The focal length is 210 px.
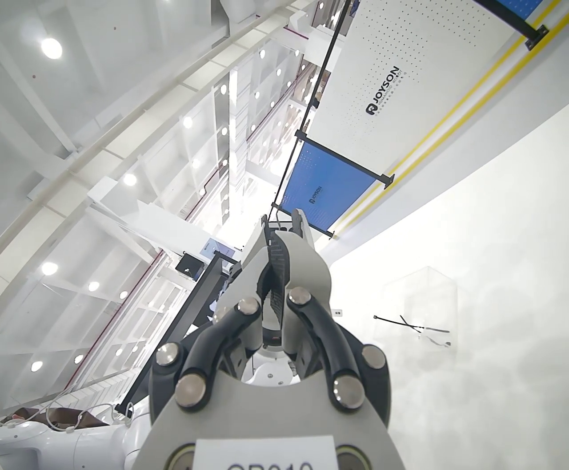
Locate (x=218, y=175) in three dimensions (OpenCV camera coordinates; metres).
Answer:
(-1.330, -1.324, 4.909)

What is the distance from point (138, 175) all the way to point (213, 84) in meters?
1.898

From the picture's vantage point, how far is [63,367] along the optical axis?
3.214 metres

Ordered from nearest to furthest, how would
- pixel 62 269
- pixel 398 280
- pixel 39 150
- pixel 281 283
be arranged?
pixel 281 283 < pixel 398 280 < pixel 39 150 < pixel 62 269

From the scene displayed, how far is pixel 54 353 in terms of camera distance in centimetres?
296.7

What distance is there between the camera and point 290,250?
103mm

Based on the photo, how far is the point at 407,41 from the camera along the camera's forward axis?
1222 mm

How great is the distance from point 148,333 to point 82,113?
164.78 inches

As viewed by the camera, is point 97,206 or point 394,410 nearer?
point 394,410

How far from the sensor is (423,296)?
32.1 cm

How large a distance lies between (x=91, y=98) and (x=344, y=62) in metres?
2.974

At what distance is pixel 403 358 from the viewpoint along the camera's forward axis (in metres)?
0.302

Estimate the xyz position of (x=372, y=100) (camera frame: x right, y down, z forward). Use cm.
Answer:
(72.7, -100.8, 156.7)

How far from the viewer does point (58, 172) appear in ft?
7.501

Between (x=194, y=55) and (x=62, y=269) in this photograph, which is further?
(x=194, y=55)

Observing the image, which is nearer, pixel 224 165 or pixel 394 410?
pixel 394 410

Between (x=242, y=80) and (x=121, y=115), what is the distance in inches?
90.59

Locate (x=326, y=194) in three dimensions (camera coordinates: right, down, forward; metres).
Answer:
(0.587, -0.463, 2.532)

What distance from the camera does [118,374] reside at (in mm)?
4133

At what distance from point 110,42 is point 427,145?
3646mm

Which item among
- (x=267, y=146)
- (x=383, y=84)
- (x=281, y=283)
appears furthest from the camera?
(x=267, y=146)

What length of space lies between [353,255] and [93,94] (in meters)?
3.559

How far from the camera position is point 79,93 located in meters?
2.351
